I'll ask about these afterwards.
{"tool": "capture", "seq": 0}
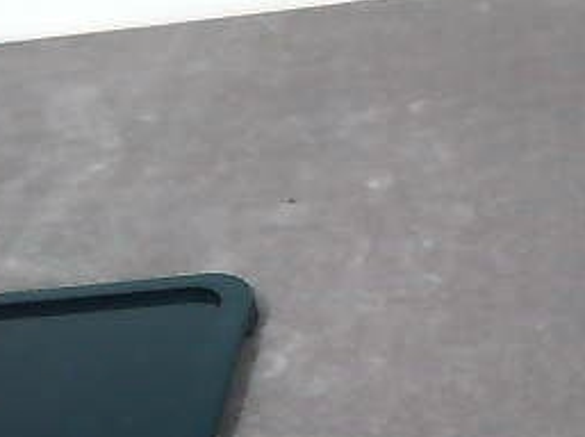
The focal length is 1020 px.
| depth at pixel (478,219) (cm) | 42.7 |
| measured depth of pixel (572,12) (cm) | 62.7 |
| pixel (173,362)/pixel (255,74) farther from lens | pixel (255,74) |
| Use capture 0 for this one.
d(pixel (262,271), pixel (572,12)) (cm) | 31.3 |
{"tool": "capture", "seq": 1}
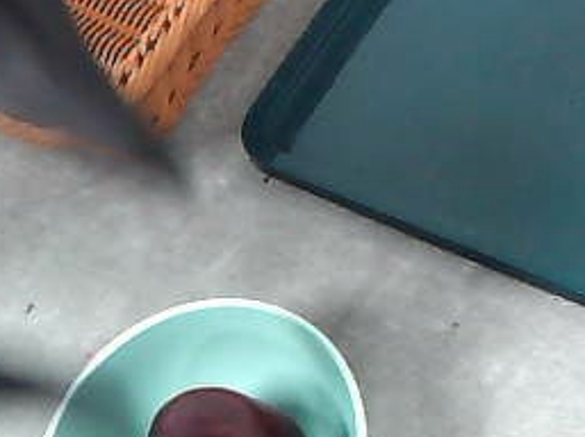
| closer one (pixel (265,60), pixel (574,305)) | pixel (574,305) |
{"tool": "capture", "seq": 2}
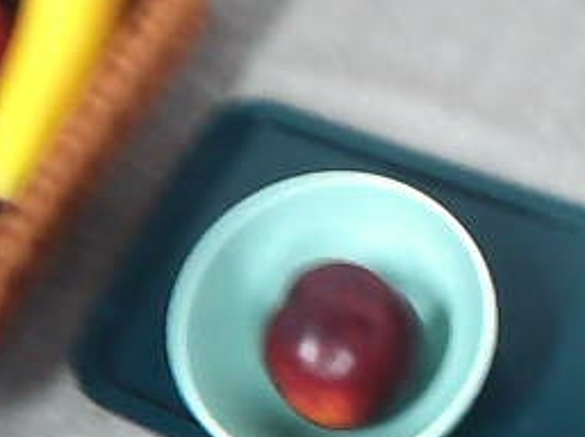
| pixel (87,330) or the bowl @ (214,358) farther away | pixel (87,330) |
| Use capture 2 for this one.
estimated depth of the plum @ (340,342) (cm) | 36.8 |
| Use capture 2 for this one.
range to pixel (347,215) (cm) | 41.3 |
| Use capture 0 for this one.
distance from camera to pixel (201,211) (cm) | 47.7 |
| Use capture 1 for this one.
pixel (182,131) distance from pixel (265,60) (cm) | 5.3 |
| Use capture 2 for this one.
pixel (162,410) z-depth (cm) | 43.1 |
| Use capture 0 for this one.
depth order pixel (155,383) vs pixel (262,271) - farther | pixel (262,271) |
